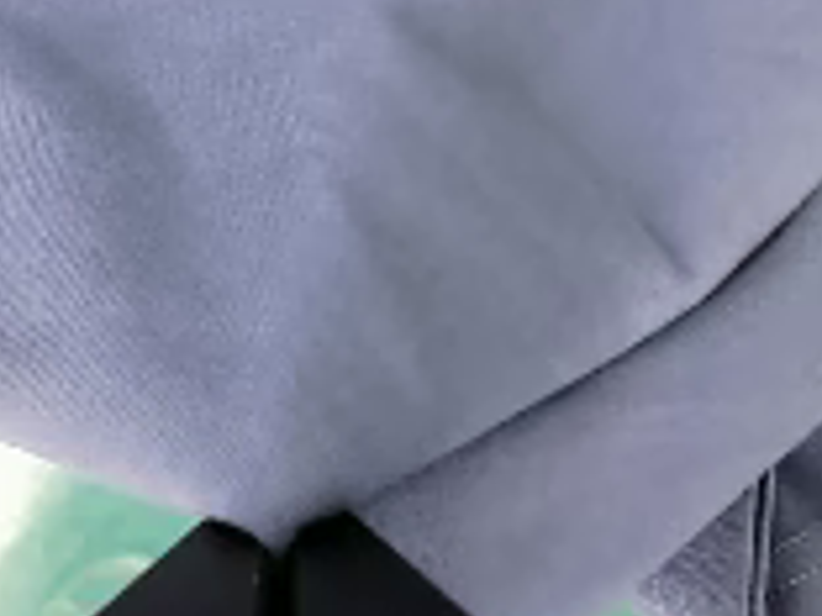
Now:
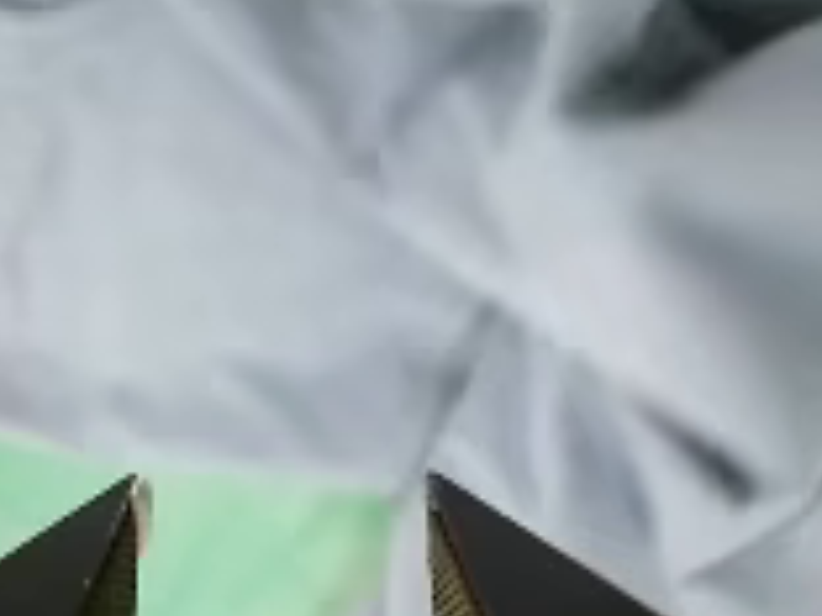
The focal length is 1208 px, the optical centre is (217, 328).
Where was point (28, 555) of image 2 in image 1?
on the gripper
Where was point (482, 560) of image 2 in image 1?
on the gripper
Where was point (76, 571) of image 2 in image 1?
on the gripper
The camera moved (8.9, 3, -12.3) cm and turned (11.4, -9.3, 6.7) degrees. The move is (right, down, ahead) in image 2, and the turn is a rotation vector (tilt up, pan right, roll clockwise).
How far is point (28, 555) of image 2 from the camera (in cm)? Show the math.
In image 1: it moves with the camera, so can't triangulate
Depth by eye ~ 13.8 cm
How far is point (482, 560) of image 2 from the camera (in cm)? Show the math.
In image 1: it moves with the camera, so can't triangulate
Depth by eye ~ 13.5 cm
